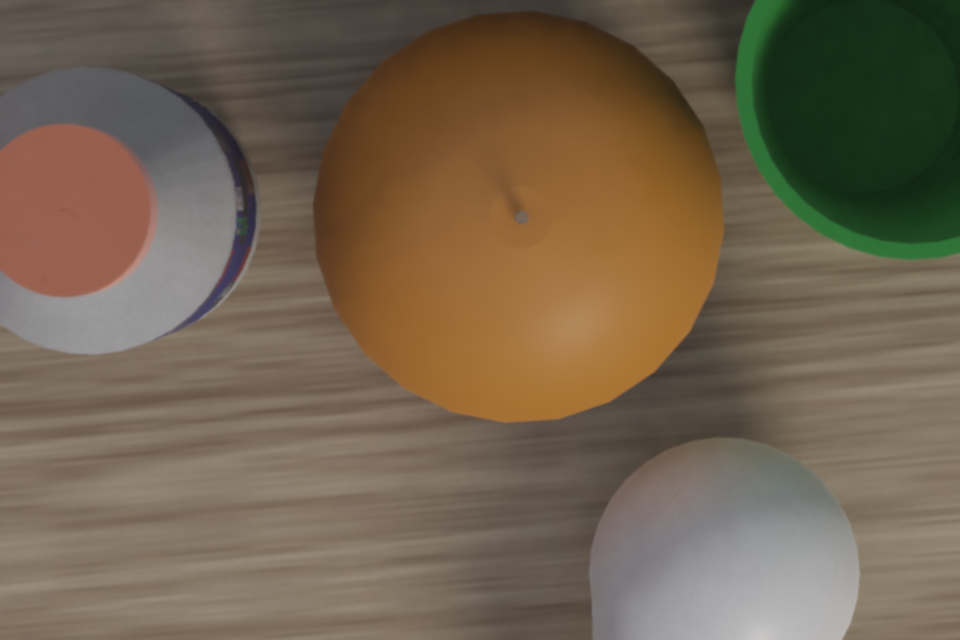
Question: If I'm looking through this camera, how far away is the spot at <9, 287>?
Answer: 56.2 centimetres

Question: Based on this photo, what's the distance between the bottle seen at <117, 210> and the spot at <809, 638>?
Answer: 16.6 centimetres

Question: If I'm looking through this camera, how far away is the bottle seen at <117, 210>?
Answer: 53.9 centimetres

Question: Judging by depth only, is the spot at <327, 601> nearer to the viewer than the spot at <163, 115>? (Y/N)
Answer: N

Question: What is the distance between the camera and the spot at <801, 112>?
Answer: 64.9 centimetres

Question: Checking: how far is the spot at <809, 638> from my camera right now?
Answer: 60.9 centimetres

Question: Could you estimate how far the spot at <533, 150> is from the camera?
Answer: 58.0 centimetres

